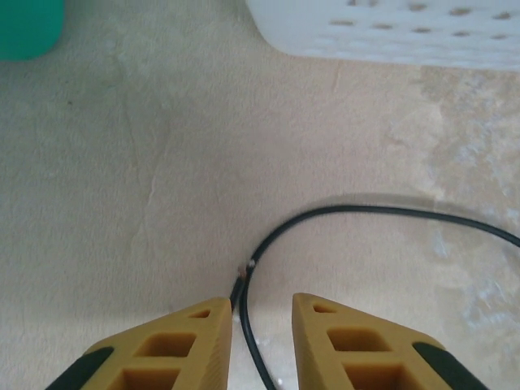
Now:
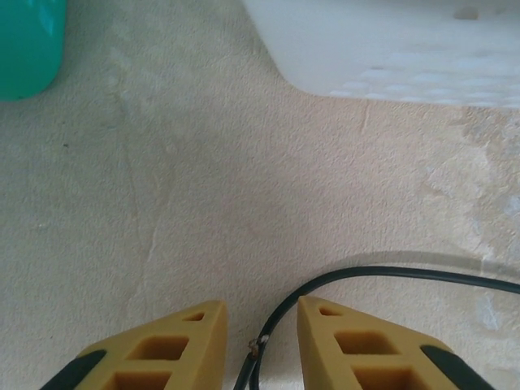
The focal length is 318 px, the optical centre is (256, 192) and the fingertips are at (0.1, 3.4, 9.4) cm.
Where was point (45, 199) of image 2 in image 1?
[53, 151]
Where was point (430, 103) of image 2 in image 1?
[393, 63]
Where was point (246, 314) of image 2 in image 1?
[235, 248]
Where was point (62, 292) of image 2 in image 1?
[72, 232]
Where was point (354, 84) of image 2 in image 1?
[324, 44]
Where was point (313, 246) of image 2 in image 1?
[292, 190]
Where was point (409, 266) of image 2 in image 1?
[374, 205]
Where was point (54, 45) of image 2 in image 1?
[55, 10]
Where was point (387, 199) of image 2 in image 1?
[356, 149]
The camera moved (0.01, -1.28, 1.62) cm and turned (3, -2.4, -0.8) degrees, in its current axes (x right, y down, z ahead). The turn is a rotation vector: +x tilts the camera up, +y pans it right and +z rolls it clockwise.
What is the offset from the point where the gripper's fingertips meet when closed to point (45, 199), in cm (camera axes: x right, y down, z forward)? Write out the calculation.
Match in image 1: (53, 151)
Lens distortion: small
With the camera's turn undone = (53, 151) rotated by (-3, 2.4, 0.8) degrees = (73, 166)
Shift in y = 166 - 199 = -33 px
Pixels from centre = 166 - 192 = -26 px
Depth = (focal length * move down - pixels from centre * move ahead) / shift = (318 * (-1.28) - (-26) * 1.62) / (-33) = (-407.04 - (-42.12)) / (-33) = -364.92 / (-33) = 11.1 cm
Right of the camera = (x - centre x) * depth / focal length = (45 - 256) * 11.1 / 318 = -7.4 cm
Down from the camera = (y - centre y) * depth / focal length = (199 - 192) * 11.1 / 318 = 0.2 cm
Offset = (right, down, depth) - fingertips = (-7.4, 0.2, 11.1) - (0.1, 3.4, 9.4) = (-7.5, -3.2, 1.7) cm
Between the fingers? no
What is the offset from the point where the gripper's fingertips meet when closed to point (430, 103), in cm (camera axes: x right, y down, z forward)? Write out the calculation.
Match in image 1: (393, 63)
Lens distortion: small
With the camera's turn undone = (393, 63) rotated by (-3, 2.4, 0.8) degrees = (408, 82)
Shift in x = 408 - 430 = -22 px
Pixels from centre = 408 - 256 = 152 px
Depth = (focal length * move right - pixels from centre * move ahead) / shift = (318 * 0.01 - 152 * 1.62) / (-22) = (3.18 - 246.24) / (-22) = -243.06 / (-22) = 11.0 cm
Right of the camera = (x - centre x) * depth / focal length = (430 - 256) * 11.0 / 318 = 6.0 cm
Down from the camera = (y - centre y) * depth / focal length = (103 - 192) * 11.0 / 318 = -3.1 cm
Offset = (right, down, depth) - fingertips = (6.0, -3.1, 11.0) - (0.1, 3.4, 9.4) = (5.9, -6.5, 1.6) cm
Between the fingers? no
